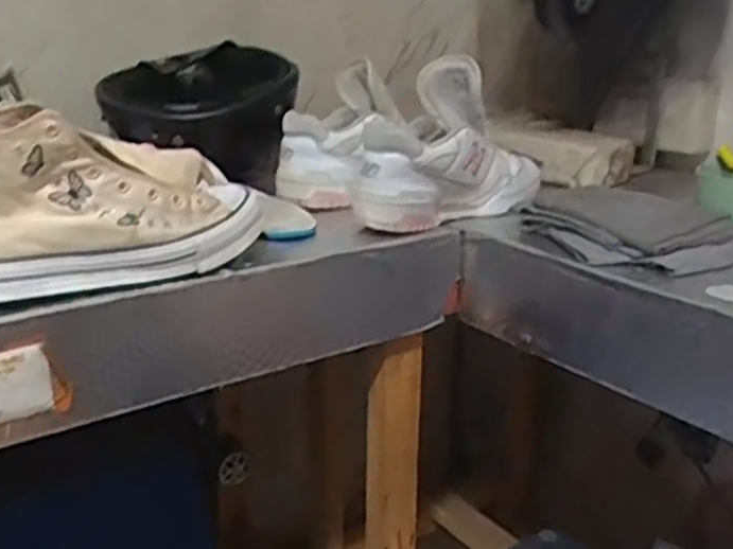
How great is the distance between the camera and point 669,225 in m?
0.719

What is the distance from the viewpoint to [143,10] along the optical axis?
3.557 feet

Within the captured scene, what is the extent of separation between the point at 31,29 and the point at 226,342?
0.499 m

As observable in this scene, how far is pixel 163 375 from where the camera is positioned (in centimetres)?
118.6

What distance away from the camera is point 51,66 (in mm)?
1014

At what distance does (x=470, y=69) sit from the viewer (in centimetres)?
82.3

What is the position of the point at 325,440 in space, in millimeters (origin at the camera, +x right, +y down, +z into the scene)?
(-64, 258, 1216)

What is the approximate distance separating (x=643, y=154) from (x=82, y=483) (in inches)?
36.99

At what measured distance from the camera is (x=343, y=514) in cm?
124.4

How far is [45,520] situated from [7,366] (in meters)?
0.541

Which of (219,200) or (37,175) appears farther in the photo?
(219,200)

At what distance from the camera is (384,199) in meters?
0.778

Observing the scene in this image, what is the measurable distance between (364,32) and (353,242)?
71.0 centimetres

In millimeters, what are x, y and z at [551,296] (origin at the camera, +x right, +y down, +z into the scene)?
(171, 20, 730)

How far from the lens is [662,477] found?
3.955ft

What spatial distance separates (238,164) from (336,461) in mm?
484

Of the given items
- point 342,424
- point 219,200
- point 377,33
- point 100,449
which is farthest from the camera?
point 377,33

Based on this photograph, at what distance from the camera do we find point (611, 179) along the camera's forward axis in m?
1.025

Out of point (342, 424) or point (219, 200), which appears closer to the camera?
point (219, 200)

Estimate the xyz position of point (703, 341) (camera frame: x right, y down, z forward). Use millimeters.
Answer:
(256, 51, 599)

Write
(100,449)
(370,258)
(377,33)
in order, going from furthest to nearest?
(377,33) → (100,449) → (370,258)

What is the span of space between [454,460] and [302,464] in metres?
0.311

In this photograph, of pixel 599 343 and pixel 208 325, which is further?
pixel 208 325
